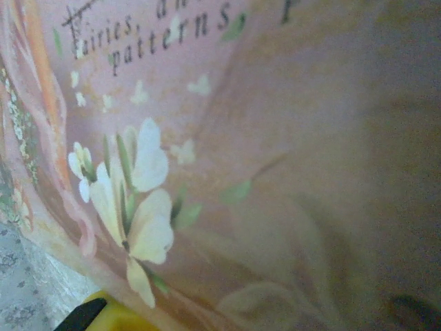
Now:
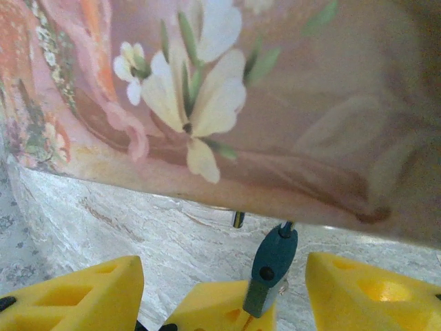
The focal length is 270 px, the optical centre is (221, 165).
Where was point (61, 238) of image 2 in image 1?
[61, 282]
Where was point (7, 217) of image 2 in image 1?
[11, 255]
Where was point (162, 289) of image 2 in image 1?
out of view
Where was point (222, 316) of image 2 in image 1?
out of view
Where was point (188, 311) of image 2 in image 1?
out of view
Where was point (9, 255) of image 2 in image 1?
[9, 295]
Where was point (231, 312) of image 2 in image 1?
out of view
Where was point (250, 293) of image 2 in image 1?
out of view
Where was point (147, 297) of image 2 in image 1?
out of view
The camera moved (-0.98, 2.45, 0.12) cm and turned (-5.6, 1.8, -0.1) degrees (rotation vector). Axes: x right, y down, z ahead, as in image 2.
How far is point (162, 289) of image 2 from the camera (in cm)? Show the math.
In image 1: out of view, so can't triangulate
Depth ≈ 25.7 cm
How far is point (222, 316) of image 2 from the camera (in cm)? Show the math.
In image 1: out of view, so can't triangulate
Depth ≈ 10.4 cm
